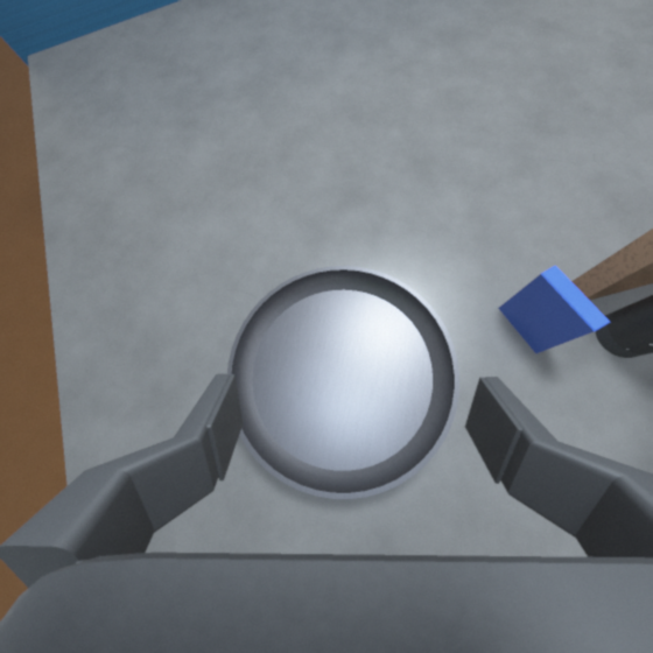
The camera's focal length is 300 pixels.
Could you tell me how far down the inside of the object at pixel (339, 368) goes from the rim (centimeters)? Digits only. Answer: 2
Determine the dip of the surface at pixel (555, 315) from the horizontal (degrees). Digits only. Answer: 90
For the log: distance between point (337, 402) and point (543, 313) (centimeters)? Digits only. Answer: 19
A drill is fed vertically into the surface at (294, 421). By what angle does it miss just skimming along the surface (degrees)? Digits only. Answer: 90
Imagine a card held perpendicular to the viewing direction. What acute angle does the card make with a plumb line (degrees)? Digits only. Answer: 71
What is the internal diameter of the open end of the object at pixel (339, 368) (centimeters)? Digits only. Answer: 19
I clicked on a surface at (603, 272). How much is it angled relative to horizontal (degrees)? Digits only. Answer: 90
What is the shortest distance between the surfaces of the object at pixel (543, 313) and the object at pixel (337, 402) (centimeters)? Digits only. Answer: 6
